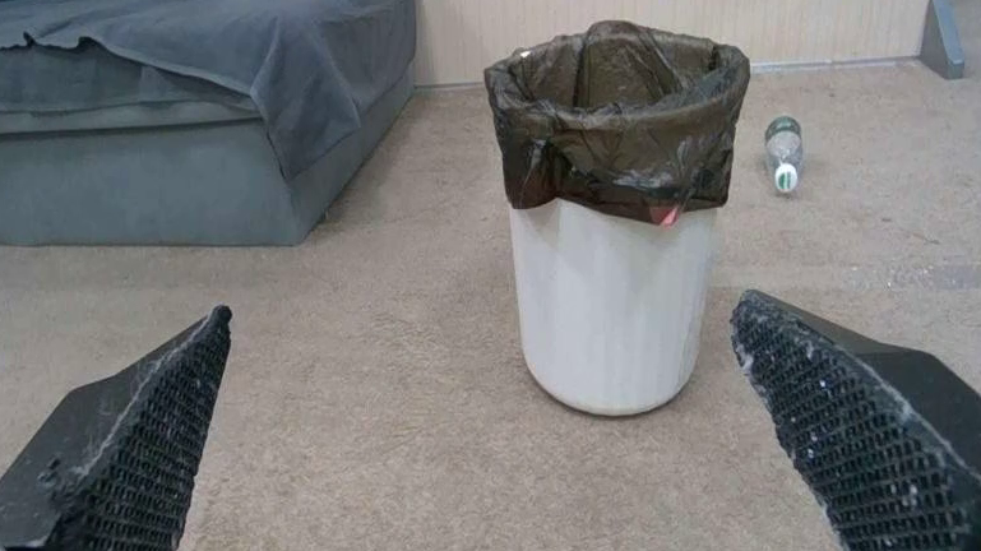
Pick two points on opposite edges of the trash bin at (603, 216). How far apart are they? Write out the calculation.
True span ≈ 18.0 cm
Opposite edges: (509, 199), (713, 236)
Span in pixels = sqrt((713 - 509)^2 + (236 - 199)^2) = 207 px
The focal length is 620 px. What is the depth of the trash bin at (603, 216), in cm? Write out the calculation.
Depth = focal length * true span / span in pixels = 620 * 18.0 / 207 = 53.9 cm
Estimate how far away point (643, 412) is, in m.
0.565
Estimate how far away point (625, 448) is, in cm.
52.2
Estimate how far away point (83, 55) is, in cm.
90.7
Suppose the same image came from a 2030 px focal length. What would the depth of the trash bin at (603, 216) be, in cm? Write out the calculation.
Depth = focal length * true span / span in pixels = 2030 * 18.0 / 207 = 176.5 cm
